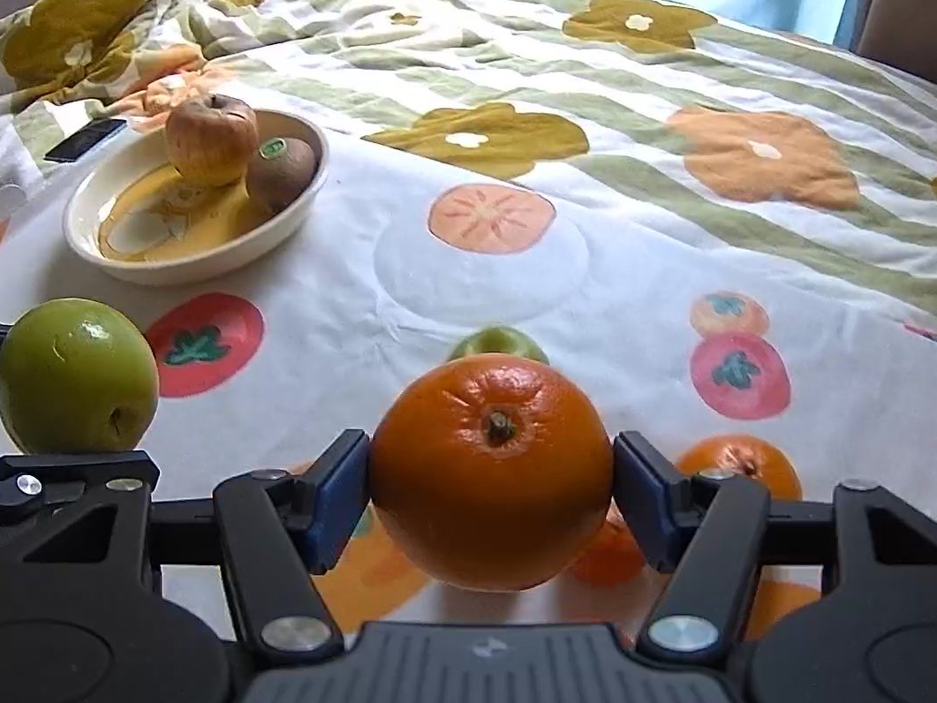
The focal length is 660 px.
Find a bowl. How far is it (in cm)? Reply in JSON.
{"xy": [132, 160], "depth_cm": 46.7}
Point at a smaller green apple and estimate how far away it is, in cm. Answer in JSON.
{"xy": [78, 375], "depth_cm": 15.8}
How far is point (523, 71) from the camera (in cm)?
106.1
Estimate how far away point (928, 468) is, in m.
0.280
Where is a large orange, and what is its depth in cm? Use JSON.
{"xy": [489, 459], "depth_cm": 12.0}
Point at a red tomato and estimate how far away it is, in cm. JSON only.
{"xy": [205, 339], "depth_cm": 35.8}
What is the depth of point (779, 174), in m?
0.811
